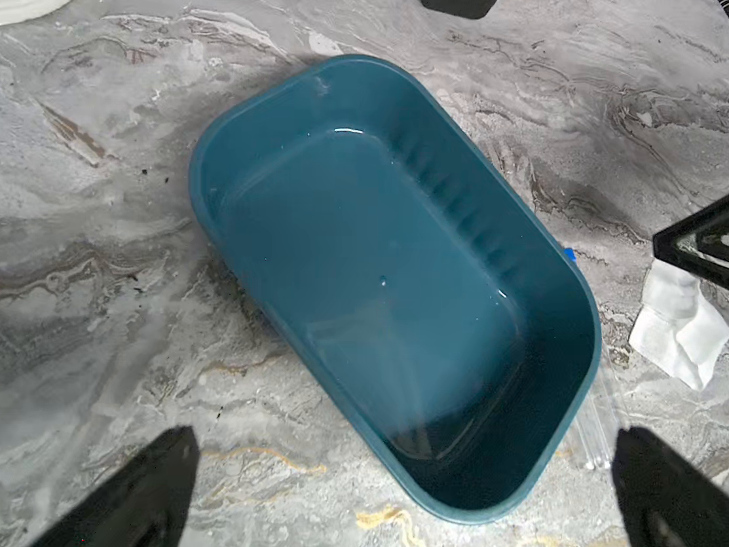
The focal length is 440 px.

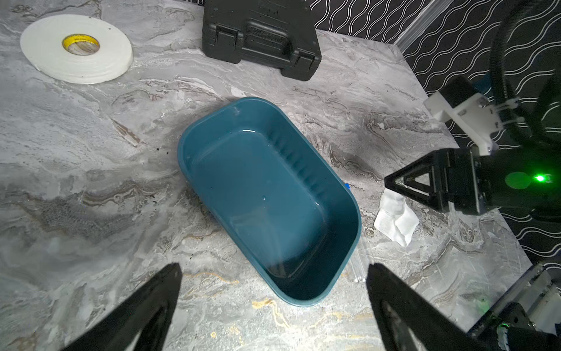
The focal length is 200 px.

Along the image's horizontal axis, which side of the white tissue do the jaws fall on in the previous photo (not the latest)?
Left.

